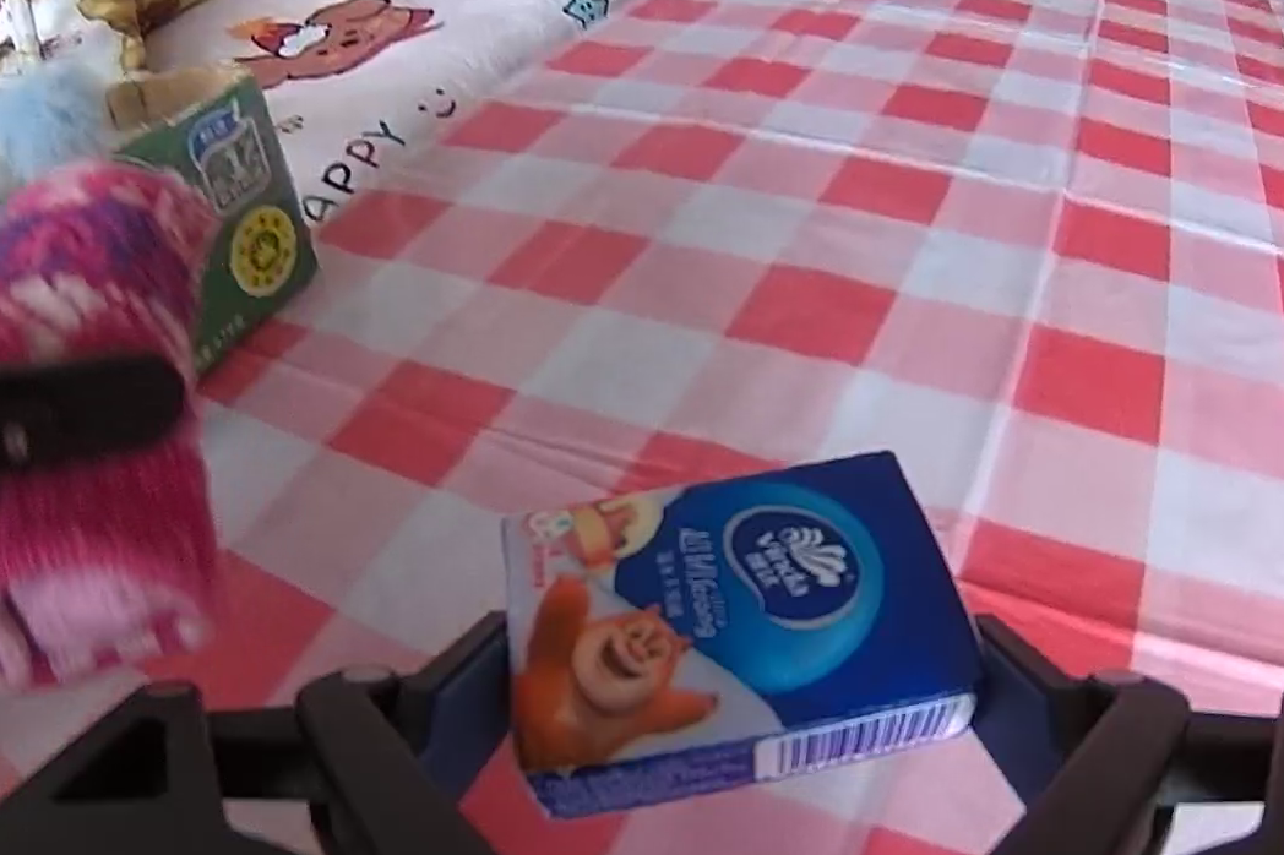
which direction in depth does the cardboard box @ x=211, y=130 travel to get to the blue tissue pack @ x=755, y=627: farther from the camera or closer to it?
Closer
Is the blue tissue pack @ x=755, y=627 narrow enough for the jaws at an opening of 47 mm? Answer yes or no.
No
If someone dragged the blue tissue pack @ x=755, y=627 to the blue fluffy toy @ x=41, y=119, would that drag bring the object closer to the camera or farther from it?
Farther
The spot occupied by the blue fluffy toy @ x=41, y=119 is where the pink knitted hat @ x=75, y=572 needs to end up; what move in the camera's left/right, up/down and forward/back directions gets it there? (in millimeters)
Left: 165 mm, up: 148 mm and forward: 142 mm
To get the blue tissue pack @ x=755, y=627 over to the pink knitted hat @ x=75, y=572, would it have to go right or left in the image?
Left
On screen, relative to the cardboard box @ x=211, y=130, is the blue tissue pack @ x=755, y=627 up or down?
Down
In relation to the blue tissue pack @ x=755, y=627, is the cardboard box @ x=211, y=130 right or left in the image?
Left
